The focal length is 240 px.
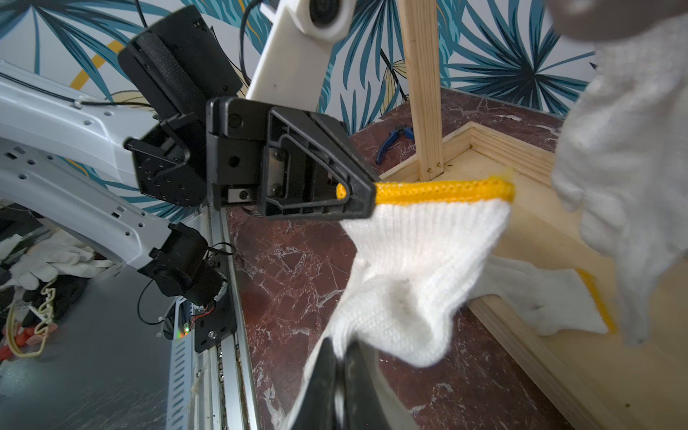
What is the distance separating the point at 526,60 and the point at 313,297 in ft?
2.103

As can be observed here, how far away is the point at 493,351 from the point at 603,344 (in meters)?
0.102

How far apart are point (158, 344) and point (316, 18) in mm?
539

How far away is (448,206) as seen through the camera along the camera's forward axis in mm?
93

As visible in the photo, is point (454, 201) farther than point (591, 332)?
No

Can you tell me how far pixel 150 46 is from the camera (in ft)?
0.546

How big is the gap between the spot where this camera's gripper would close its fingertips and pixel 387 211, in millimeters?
56

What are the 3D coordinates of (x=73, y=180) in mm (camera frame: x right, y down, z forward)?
(-328, -36, 299)

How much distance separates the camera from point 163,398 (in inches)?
14.42

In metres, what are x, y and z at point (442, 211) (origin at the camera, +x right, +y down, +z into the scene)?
(0.041, 0.000, 0.095)

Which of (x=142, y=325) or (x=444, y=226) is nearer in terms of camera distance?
(x=444, y=226)

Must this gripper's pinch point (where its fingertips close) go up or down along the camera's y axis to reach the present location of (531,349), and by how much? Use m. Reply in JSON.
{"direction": "down", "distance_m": 0.072}

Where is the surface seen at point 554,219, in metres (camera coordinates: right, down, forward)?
(0.312, 0.011, 0.349)

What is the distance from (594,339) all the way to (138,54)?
481 millimetres

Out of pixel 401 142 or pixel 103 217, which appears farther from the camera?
pixel 401 142

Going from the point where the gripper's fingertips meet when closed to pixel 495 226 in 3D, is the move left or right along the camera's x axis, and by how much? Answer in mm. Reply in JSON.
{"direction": "right", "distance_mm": 55}

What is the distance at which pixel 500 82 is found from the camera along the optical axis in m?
0.596

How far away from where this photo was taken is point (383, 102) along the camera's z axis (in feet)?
2.571

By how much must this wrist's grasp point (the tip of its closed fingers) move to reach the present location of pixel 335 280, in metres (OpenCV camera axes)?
(-0.006, 0.058, 0.314)

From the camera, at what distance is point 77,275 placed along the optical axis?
0.610 metres

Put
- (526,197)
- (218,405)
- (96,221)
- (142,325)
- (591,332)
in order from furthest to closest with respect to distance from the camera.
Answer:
(142,325)
(526,197)
(218,405)
(96,221)
(591,332)

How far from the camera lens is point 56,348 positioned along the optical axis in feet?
1.658

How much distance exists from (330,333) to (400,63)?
82.4 centimetres

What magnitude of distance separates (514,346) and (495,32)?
0.620 meters

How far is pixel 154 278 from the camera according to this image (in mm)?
363

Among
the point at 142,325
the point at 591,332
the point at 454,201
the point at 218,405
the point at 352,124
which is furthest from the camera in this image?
the point at 352,124

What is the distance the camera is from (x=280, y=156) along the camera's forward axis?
148 millimetres
